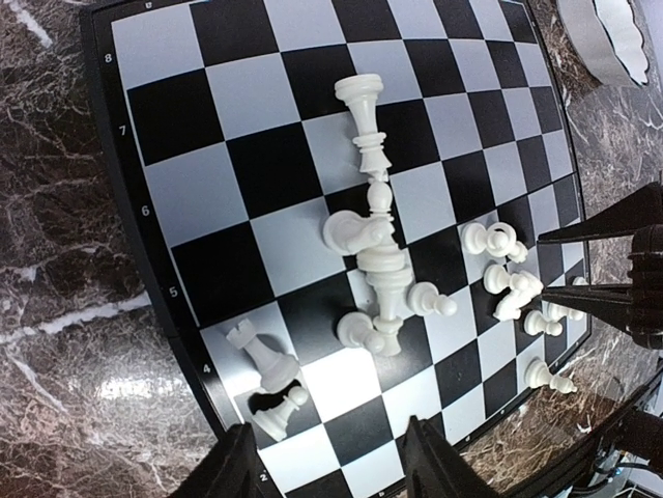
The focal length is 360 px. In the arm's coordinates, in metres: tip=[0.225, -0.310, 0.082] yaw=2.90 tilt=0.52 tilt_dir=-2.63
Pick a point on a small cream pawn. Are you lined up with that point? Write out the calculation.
Small cream pawn: at (537, 374)
Where the gripper would land: (293, 389)
Offset right in the picture ≈ 0.166 m
Offset up in the picture ≈ -0.037 m, after correcting for the viewing angle (in raw pixels, the point is above the landing spot)
Picture right, in the arm's axes = (cos(yaw), sin(yaw)) = (cos(2.90), sin(2.90)) = (-0.971, 0.239)
Picture up, in the arm's axes = (-sin(yaw), cos(yaw)) = (-0.239, -0.971)
Move = offset right * picture right + offset up * picture up = 0.166 * (-0.971, 0.239) + (-0.037) * (-0.239, -0.971) = (-0.152, 0.076) m
Target = tip + move = (0.225, -0.310) + (-0.152, 0.076) = (0.073, -0.234) m
Distance to move = sqrt((-0.152)^2 + 0.076^2) = 0.170 m
Lined up (within 0.02 m)? 0.170 >= 0.02, so no
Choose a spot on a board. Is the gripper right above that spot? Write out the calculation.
Board: at (226, 130)
Where the gripper would land: (293, 389)
Offset right in the picture ≈ -0.019 m
Offset up in the picture ≈ 0.097 m
Picture right, in the arm's axes = (cos(yaw), sin(yaw)) = (cos(2.90), sin(2.90)) = (-0.971, 0.239)
Picture up, in the arm's axes = (-sin(yaw), cos(yaw)) = (-0.239, -0.971)
Move = offset right * picture right + offset up * picture up = -0.019 * (-0.971, 0.239) + 0.097 * (-0.239, -0.971) = (-0.005, -0.099) m
Target = tip + move = (0.225, -0.310) + (-0.005, -0.099) = (0.220, -0.409) m
Distance to move = sqrt((-0.005)^2 + (-0.099)^2) = 0.099 m
Lined up (within 0.02 m)? 0.099 >= 0.02, so no
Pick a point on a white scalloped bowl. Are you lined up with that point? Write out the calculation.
White scalloped bowl: at (591, 20)
Where the gripper would land: (293, 389)
Offset right in the picture ≈ 0.253 m
Offset up in the picture ≈ 0.232 m
Picture right, in the arm's axes = (cos(yaw), sin(yaw)) = (cos(2.90), sin(2.90)) = (-0.971, 0.239)
Picture up, in the arm's axes = (-sin(yaw), cos(yaw)) = (-0.239, -0.971)
Move = offset right * picture right + offset up * picture up = 0.253 * (-0.971, 0.239) + 0.232 * (-0.239, -0.971) = (-0.301, -0.165) m
Target = tip + move = (0.225, -0.310) + (-0.301, -0.165) = (-0.076, -0.475) m
Distance to move = sqrt((-0.301)^2 + (-0.165)^2) = 0.343 m
Lined up (within 0.02 m)? 0.343 >= 0.02, so no
